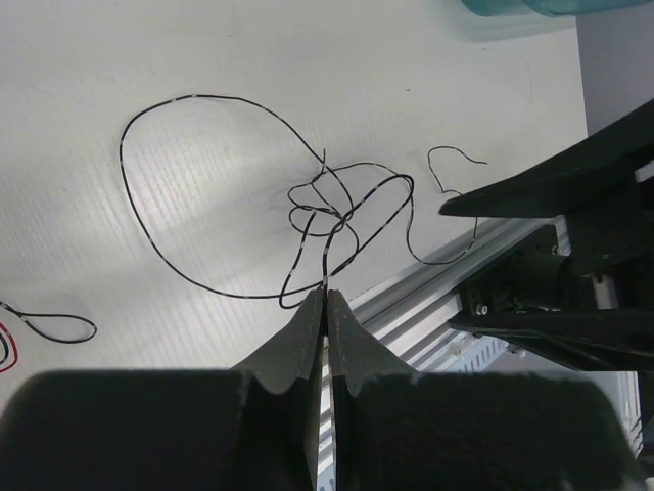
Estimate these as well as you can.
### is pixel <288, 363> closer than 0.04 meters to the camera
no

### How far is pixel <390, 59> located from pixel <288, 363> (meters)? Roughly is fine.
0.35 meters

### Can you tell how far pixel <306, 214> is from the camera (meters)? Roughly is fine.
0.32 meters

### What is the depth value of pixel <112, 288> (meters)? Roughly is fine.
0.24 meters

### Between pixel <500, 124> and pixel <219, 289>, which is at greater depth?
pixel <500, 124>

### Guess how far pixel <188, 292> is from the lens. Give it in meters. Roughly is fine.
0.27 meters

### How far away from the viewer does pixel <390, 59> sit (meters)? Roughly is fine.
0.36 meters

